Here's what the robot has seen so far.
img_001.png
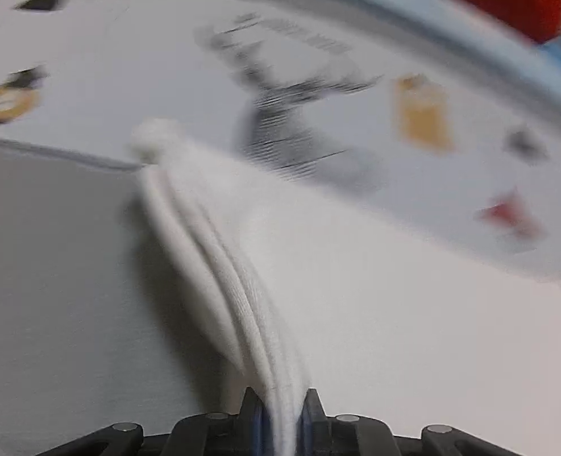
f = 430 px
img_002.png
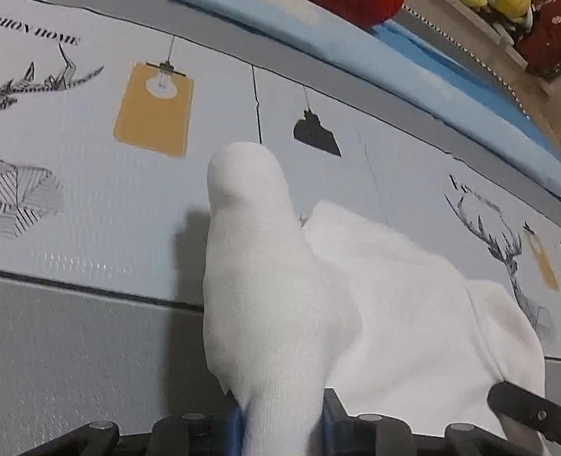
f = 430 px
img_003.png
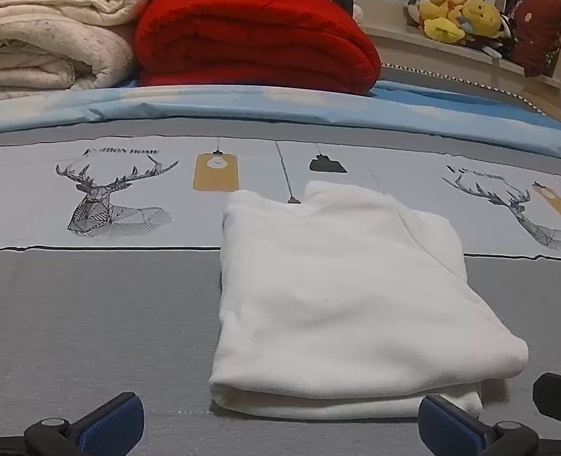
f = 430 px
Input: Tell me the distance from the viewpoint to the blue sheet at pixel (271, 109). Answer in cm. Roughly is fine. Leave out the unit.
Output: 83
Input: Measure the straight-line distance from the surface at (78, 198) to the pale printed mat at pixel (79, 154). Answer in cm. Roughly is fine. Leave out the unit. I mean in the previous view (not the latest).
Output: 4
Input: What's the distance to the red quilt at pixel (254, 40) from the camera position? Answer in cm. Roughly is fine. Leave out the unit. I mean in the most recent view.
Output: 90
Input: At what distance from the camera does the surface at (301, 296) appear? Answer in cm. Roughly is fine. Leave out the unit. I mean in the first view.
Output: 28
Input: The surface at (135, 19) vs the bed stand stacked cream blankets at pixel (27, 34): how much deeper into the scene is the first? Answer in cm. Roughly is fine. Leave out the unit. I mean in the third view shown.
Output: 12
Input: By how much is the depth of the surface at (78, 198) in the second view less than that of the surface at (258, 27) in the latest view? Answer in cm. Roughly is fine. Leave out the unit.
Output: 63
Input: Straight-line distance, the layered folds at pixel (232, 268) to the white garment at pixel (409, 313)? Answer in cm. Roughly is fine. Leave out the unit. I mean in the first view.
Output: 17
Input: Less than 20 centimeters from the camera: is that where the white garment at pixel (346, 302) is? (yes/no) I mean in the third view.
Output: No
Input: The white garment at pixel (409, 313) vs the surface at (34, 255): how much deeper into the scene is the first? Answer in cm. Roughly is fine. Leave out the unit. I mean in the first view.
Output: 5
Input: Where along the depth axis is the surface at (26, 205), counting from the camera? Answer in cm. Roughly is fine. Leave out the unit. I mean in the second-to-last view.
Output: 23
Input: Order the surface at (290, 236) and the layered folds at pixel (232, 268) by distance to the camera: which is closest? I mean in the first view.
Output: layered folds at pixel (232, 268)
